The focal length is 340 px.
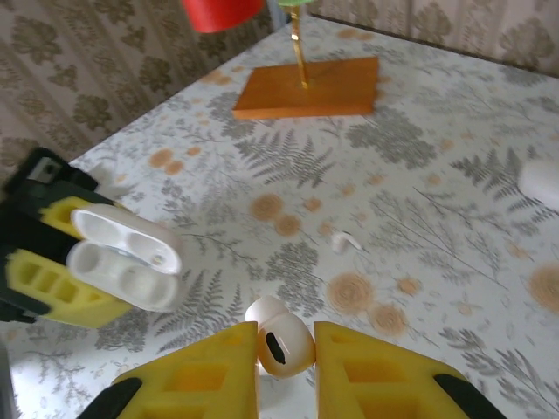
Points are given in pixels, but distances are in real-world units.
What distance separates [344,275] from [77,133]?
1.914 ft

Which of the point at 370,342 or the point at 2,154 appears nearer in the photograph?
the point at 370,342

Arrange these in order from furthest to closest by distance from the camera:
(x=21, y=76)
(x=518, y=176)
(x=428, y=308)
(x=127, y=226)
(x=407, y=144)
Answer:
(x=21, y=76), (x=407, y=144), (x=518, y=176), (x=428, y=308), (x=127, y=226)

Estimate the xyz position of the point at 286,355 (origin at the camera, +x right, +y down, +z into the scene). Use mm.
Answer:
(1, 37, 85)

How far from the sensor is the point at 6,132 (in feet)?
1.87

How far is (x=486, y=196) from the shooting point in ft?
1.15

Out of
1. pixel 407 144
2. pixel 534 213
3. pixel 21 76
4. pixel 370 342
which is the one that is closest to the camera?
pixel 370 342

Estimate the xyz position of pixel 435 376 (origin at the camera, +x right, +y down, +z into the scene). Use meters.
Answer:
(0.028, 0.031, 0.062)

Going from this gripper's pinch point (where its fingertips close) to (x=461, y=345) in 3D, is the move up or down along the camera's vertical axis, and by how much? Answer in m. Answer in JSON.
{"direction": "down", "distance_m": 0.074}

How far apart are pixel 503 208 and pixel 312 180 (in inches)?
8.09

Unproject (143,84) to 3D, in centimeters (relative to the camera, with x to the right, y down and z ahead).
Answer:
(-27.5, -24.8, 67.3)

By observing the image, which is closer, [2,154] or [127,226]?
[127,226]

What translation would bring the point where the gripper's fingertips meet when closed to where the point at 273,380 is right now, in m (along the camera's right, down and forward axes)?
(-0.008, 0.111, 0.197)

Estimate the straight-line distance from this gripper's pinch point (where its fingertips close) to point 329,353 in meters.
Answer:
0.02

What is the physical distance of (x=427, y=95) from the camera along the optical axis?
468 millimetres

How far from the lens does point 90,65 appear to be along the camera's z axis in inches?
23.59

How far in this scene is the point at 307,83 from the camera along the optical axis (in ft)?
1.71

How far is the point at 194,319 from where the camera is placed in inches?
13.51

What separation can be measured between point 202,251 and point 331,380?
347mm

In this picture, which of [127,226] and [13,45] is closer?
[127,226]

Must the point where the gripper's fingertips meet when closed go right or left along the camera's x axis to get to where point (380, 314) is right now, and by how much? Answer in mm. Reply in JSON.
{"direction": "right", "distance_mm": 86}

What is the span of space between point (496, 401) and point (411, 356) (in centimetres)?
24.3

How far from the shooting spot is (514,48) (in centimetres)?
46.2

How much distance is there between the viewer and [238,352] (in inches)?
2.89

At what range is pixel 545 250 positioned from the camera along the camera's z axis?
30.2cm

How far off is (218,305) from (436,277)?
212mm

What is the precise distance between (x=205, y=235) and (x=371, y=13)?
50.4 cm
